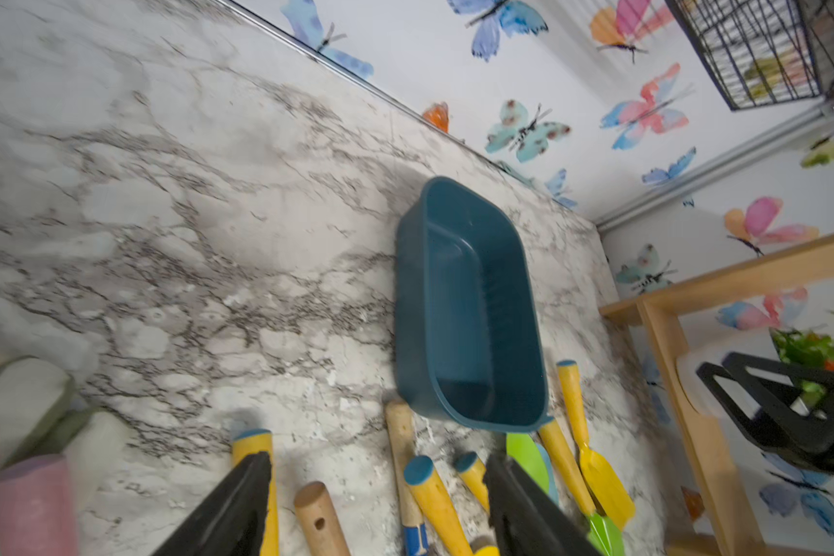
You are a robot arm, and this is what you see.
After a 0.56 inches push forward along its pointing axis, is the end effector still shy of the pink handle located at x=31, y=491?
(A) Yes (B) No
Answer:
A
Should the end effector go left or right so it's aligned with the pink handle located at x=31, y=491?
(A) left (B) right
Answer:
A
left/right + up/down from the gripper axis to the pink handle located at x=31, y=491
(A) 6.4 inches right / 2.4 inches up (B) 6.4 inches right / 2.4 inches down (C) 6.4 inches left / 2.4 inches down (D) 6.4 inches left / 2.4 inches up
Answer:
C
